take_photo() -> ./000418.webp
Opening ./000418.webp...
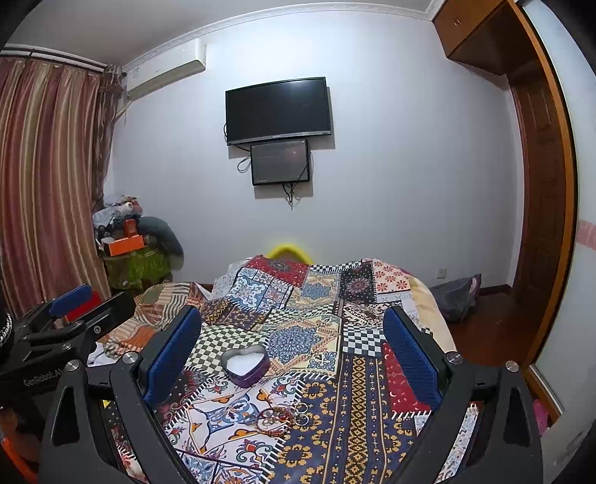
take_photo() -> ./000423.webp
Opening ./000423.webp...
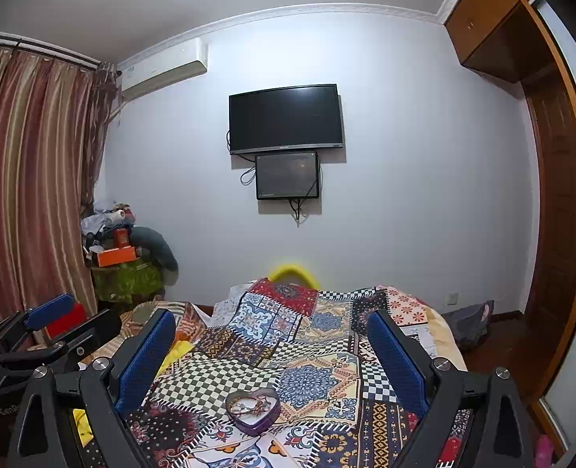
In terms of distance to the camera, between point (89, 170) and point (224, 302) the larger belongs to point (89, 170).
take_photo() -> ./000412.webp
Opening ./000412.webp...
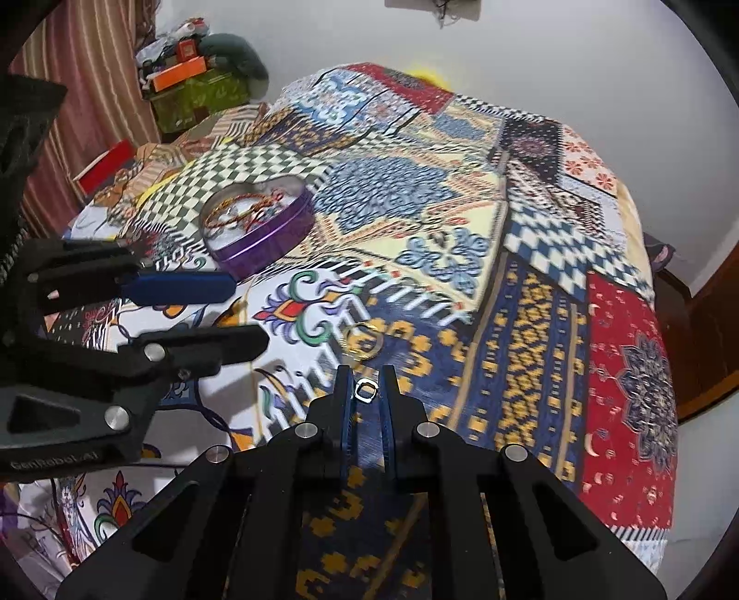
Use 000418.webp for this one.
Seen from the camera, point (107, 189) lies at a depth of 6 feet.
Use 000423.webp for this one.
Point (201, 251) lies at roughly 6 feet from the camera.
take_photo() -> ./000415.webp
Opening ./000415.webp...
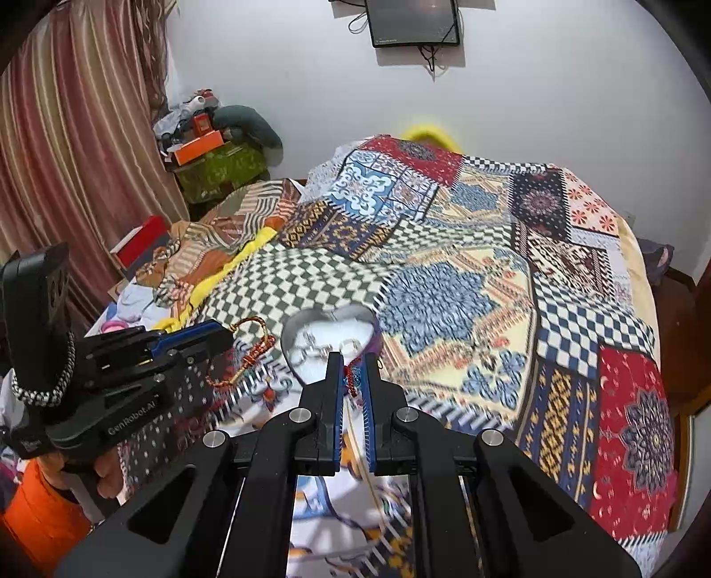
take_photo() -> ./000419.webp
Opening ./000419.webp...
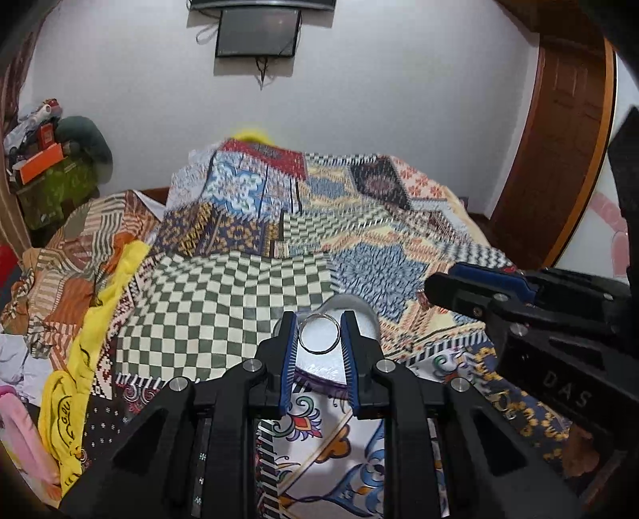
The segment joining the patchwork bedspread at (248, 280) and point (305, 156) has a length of 2 feet.
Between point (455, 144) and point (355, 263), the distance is 6 feet.
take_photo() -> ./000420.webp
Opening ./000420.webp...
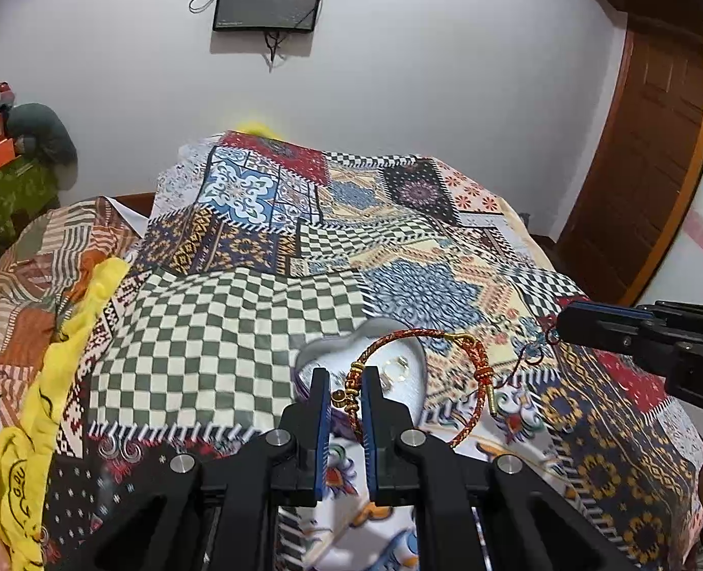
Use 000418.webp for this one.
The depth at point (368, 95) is 5 feet.
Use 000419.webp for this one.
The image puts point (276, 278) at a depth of 1 foot.
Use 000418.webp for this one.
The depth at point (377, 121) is 5 feet.
